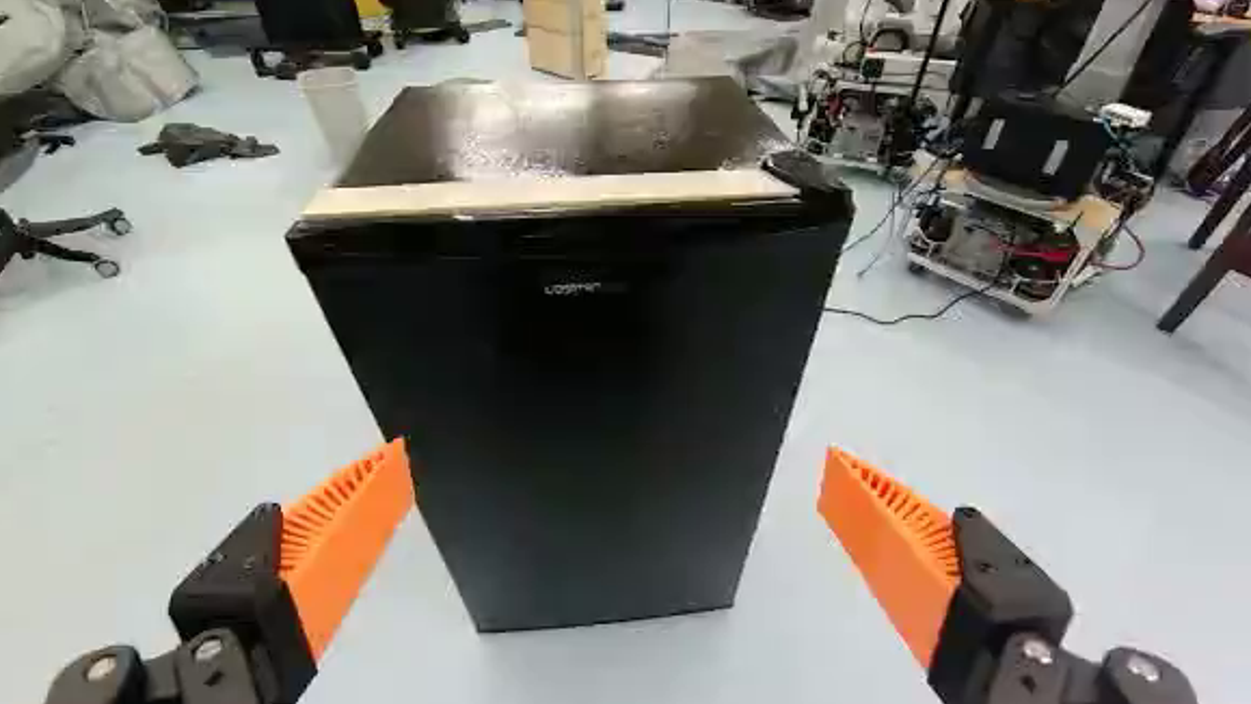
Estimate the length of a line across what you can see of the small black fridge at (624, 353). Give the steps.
True size ≈ 46.8 cm
Edge pixels: (346, 358), (809, 350)
Apparent size = √((809 − 346)² + (358 − 350)²) = 463 px
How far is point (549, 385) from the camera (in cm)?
54.6
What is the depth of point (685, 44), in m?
3.98
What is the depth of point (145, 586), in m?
1.01
